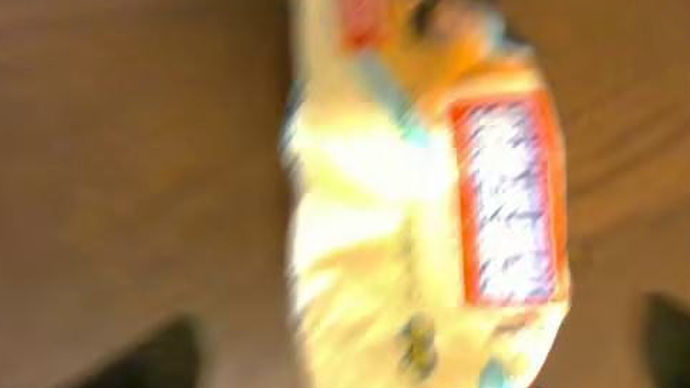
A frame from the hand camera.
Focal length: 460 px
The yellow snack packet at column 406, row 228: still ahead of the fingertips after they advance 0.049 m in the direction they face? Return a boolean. True
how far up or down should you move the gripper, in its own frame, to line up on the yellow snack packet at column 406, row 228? 0.034 m down
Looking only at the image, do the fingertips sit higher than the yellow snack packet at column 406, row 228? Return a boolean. False
